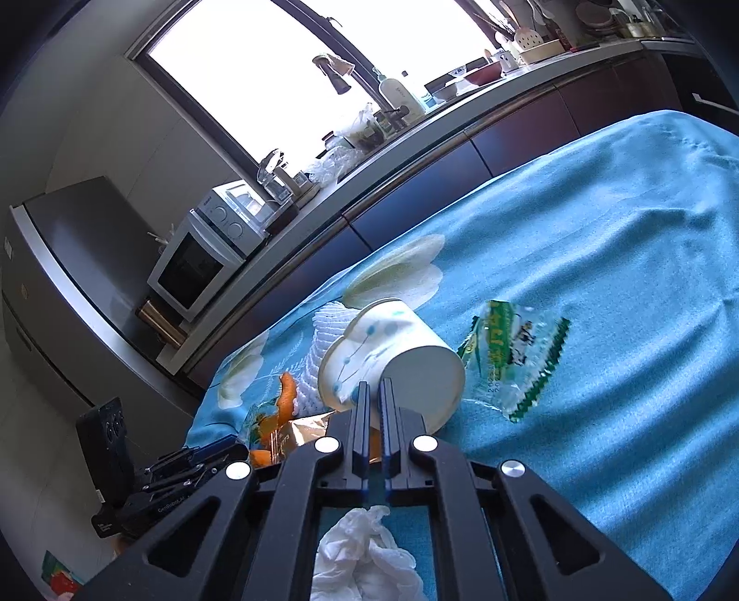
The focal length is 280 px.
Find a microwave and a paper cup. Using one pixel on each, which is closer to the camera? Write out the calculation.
Microwave: at (219, 234), depth ≈ 75.3 cm
Paper cup: at (386, 341), depth ≈ 13.4 cm
Compare the depths: 13.4 < 75.3
Answer: paper cup
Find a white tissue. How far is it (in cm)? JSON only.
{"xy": [360, 564], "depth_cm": 10.0}
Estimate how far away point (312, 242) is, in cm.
60.7
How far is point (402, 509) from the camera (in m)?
0.13
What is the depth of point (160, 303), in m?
0.82
